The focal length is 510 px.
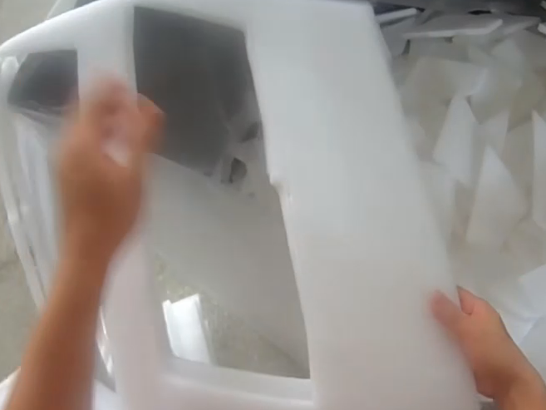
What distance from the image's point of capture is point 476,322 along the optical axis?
0.442 m

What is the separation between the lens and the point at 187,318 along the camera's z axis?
1.315 m

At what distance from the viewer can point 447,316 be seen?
44.3 cm

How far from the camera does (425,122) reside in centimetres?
89.9

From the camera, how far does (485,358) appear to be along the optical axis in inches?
16.82

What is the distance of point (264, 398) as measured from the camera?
41.9 cm

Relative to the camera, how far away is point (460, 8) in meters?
1.033

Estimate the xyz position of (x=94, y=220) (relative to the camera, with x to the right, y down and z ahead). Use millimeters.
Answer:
(-123, 8, 336)

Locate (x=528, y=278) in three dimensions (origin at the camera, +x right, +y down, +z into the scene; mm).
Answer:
(422, 116, 764)

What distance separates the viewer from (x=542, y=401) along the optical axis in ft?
1.308

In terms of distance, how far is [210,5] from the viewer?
0.562 meters
